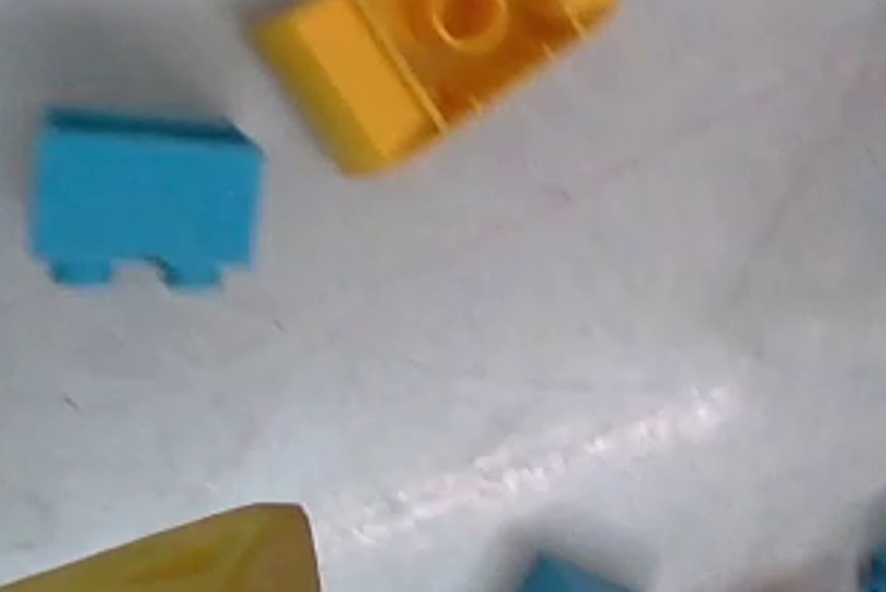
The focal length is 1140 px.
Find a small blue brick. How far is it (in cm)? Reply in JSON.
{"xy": [145, 197], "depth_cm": 16.7}
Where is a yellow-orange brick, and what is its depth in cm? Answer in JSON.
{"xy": [440, 10], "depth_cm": 19.5}
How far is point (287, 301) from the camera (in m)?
0.209
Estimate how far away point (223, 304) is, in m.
0.204
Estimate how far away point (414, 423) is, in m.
0.223
